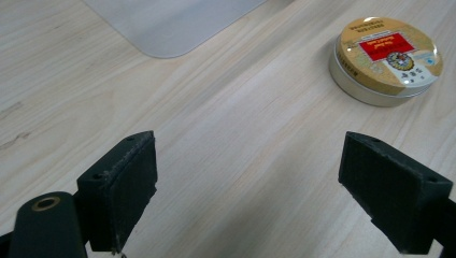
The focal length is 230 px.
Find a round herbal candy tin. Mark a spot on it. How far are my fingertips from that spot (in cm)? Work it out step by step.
Where the fingertips would meet: at (248, 144), depth ≈ 11.4 cm
Round herbal candy tin: at (386, 63), depth ≈ 15.7 cm
Ahead = object depth - fingertip depth = 15.7 - 11.4 = 4.3 cm
Right of the fingertips ≈ 9.8 cm
Down from the fingertips ≈ -5.2 cm
Distance = sqrt(ahead^2 + right^2 + down^2) = sqrt(4.3^2 + 9.8^2 + (-5.2)^2) = 11.9 cm
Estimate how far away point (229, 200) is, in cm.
13.7
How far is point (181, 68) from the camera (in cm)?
18.1
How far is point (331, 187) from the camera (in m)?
0.142
